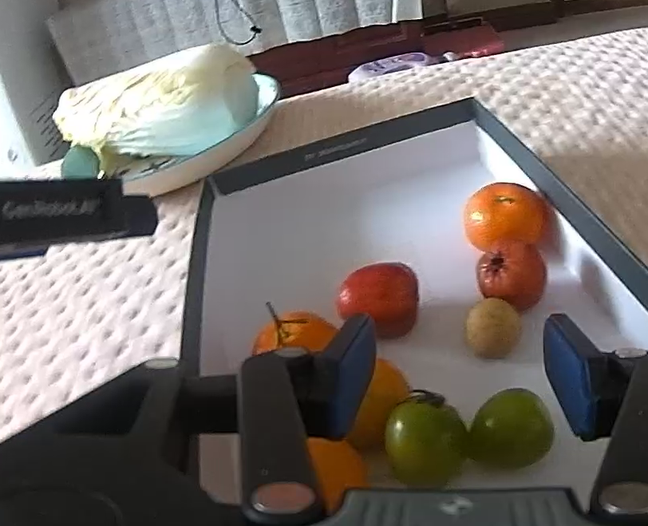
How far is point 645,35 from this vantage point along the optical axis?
1.556 feet

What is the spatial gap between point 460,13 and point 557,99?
1.808 metres

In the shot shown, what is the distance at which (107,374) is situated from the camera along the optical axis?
11.76 inches

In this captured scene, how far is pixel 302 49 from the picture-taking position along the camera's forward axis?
1740 mm

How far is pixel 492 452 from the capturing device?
0.592 feet

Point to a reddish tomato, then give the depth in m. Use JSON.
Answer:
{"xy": [511, 274], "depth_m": 0.234}

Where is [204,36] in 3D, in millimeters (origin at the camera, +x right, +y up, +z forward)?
(-394, 681, 1722)

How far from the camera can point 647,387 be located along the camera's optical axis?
0.076 metres

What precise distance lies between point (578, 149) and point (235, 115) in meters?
0.259

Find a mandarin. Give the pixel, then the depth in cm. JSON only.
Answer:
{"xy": [503, 214], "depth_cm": 26.2}

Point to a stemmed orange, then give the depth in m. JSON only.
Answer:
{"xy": [290, 331], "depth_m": 0.232}

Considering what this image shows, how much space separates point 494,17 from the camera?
6.502ft

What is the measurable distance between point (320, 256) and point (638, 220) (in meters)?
0.171

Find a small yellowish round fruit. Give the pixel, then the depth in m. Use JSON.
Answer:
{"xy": [491, 327], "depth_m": 0.228}

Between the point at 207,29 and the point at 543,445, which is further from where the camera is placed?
the point at 207,29

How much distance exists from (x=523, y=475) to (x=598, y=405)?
0.113 metres

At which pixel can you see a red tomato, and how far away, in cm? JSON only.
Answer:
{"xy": [378, 294], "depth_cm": 24.2}

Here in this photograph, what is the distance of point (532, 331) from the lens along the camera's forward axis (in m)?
0.239

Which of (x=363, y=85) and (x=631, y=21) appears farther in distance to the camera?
(x=631, y=21)

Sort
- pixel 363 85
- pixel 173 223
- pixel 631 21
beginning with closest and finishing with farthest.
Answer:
1. pixel 173 223
2. pixel 363 85
3. pixel 631 21

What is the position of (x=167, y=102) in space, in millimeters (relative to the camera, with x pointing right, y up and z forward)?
(-126, 119, 438)

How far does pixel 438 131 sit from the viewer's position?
1.155ft
